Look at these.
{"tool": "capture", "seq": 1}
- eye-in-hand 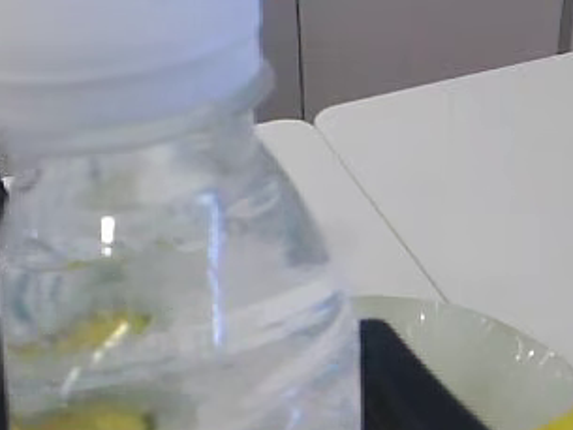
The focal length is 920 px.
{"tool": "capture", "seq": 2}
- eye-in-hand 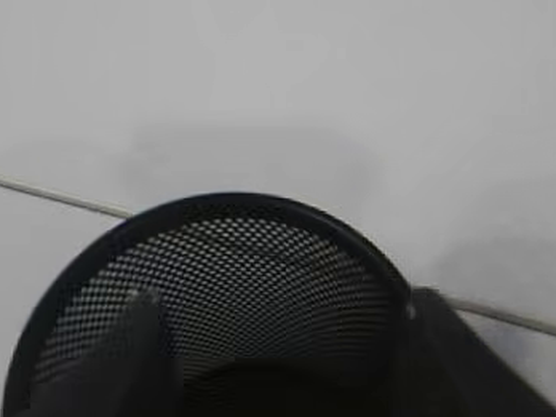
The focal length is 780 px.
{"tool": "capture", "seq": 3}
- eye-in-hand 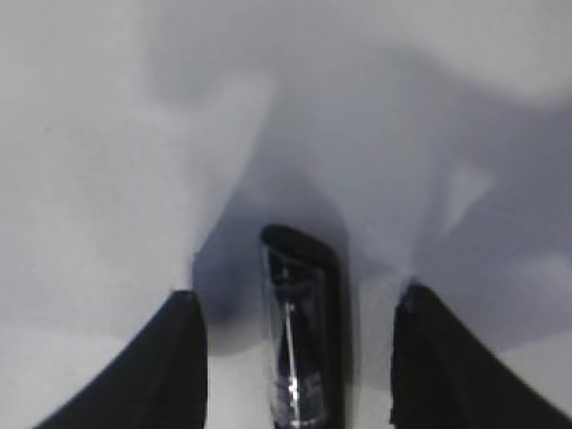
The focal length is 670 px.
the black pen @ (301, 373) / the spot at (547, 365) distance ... 4.3 cm
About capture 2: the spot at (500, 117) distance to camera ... 30.9 cm
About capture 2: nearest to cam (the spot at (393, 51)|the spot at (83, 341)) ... The spot at (83, 341)
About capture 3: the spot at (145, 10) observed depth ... 10.4 cm
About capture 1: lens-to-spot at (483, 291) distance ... 66.6 cm
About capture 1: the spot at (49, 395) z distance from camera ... 9.4 cm
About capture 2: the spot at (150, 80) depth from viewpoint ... 32.9 cm
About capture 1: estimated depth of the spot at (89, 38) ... 8.7 cm
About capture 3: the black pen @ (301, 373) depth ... 11.9 cm
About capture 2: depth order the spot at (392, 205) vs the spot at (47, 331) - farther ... The spot at (392, 205)
